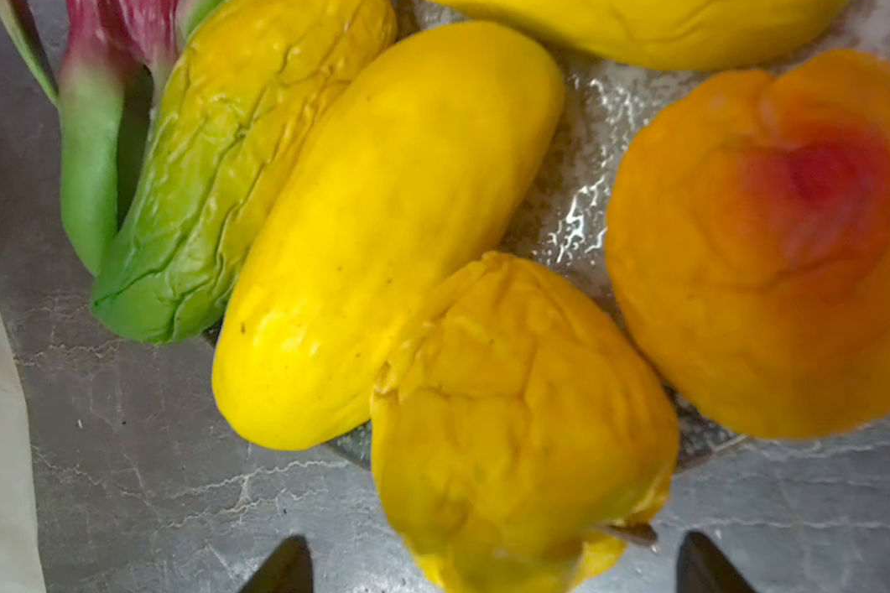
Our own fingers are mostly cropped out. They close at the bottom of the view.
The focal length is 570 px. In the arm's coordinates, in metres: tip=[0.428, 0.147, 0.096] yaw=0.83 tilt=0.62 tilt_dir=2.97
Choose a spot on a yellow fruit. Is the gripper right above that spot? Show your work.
Yellow fruit: at (525, 427)
Where the gripper would land: (489, 576)
Error right in the picture ≈ 0.005 m
Error up in the picture ≈ 0.024 m
Picture right, in the arm's axes = (cos(yaw), sin(yaw)) = (cos(0.83), sin(0.83)) = (0.675, 0.738)
Picture up, in the arm's axes = (-sin(yaw), cos(yaw)) = (-0.738, 0.675)
Move = error right × picture right + error up × picture up = 0.005 × (0.675, 0.738) + 0.024 × (-0.738, 0.675) = (-0.014, 0.020) m
New position = tip + move = (0.428, 0.147) + (-0.014, 0.020) = (0.414, 0.167) m
Length of the move = √((-0.014)² + 0.020²) = 0.024 m
Lined up (within 0.02 m)? 0.024 ≥ 0.02, so no
